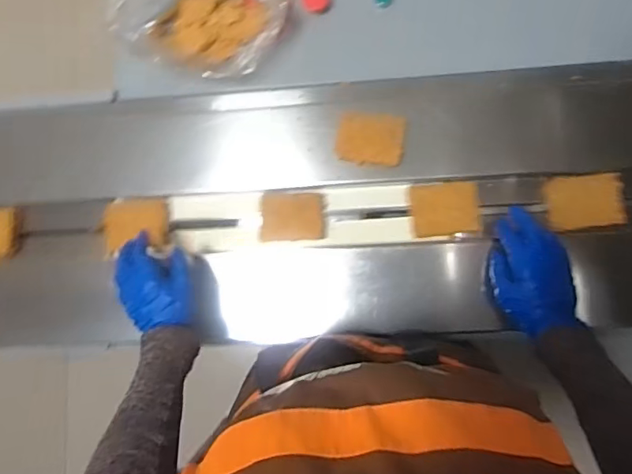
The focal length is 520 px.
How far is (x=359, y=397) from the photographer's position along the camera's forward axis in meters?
0.371

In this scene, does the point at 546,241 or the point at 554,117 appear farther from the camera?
the point at 554,117

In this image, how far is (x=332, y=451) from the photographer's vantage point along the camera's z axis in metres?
0.334

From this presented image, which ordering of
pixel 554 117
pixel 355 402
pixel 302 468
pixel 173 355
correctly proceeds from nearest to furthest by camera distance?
pixel 302 468, pixel 355 402, pixel 173 355, pixel 554 117

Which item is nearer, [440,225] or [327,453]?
[327,453]

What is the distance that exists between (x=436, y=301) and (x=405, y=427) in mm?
914

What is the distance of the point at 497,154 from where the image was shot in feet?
3.904

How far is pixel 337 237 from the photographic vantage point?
2.468ft

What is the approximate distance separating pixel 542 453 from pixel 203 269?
0.520 metres

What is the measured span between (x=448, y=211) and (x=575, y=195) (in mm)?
171

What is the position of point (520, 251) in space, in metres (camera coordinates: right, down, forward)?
(0.241, 0.015, 0.619)

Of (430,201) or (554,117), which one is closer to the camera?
(430,201)

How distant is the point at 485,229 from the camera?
753 millimetres

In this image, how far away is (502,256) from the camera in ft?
2.098

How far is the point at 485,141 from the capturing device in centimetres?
119.4

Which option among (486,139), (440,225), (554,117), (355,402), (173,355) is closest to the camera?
(355,402)

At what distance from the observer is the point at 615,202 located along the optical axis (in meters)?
0.677

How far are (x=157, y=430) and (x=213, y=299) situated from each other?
0.875 ft

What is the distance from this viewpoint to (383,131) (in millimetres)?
675

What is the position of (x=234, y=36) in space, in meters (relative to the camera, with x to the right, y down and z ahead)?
(-0.119, -0.294, 0.734)

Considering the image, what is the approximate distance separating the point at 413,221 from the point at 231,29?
38.3 cm

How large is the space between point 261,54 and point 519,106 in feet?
2.044

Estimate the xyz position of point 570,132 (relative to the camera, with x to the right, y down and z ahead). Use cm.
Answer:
(49.4, -20.5, 99.7)
